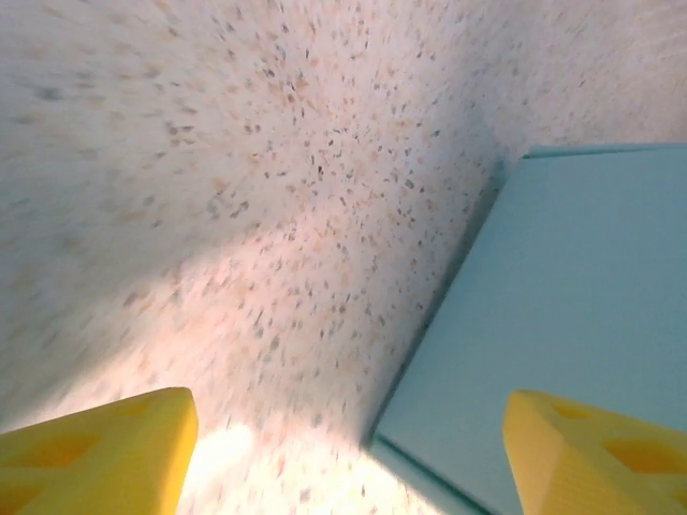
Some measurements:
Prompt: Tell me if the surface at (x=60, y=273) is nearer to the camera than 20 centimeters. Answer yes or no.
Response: yes

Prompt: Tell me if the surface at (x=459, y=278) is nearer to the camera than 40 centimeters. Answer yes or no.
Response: yes

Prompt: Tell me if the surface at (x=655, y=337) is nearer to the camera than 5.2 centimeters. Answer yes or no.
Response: no

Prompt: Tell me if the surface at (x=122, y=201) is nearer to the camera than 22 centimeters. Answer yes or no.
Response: yes

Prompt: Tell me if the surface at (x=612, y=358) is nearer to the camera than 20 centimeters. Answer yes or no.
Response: yes

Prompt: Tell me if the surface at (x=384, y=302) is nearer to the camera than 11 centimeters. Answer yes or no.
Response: no

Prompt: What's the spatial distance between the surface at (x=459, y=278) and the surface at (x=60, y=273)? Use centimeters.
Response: 14.7 centimeters

